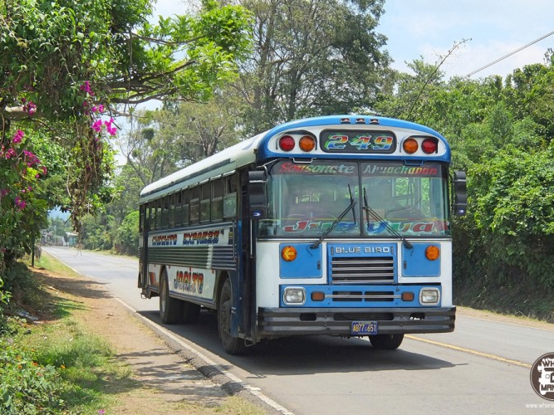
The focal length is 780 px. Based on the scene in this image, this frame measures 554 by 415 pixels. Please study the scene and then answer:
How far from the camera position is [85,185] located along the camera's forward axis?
10.1m

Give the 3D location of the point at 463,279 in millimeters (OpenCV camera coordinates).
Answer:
(6362, 2446, 26606)

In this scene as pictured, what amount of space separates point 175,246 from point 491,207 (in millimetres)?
10789

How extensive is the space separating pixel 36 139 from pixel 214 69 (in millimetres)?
9049

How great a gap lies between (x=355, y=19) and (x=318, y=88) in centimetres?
427

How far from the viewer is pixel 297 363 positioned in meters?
11.5

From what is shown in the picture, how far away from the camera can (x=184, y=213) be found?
15.8m

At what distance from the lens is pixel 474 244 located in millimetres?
25590

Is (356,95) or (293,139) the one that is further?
(356,95)

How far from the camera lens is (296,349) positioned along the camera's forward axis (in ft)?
42.7

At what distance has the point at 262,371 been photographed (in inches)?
424

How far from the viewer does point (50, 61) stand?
331 inches

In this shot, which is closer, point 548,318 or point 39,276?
point 548,318

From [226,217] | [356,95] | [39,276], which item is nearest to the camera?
[226,217]

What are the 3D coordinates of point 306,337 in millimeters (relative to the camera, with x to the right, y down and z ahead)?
(559, 2430, 14637)

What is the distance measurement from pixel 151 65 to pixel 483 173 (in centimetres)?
1441

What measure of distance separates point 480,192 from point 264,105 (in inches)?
875

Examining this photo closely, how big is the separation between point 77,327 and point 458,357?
8.17m

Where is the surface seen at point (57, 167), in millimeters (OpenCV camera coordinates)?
(-6305, -1158, 22567)

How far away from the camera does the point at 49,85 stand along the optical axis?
28.3ft

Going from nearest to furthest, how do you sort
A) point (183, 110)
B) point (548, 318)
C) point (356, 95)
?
1. point (548, 318)
2. point (356, 95)
3. point (183, 110)

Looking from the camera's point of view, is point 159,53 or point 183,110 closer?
point 159,53

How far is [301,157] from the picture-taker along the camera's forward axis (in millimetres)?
10716
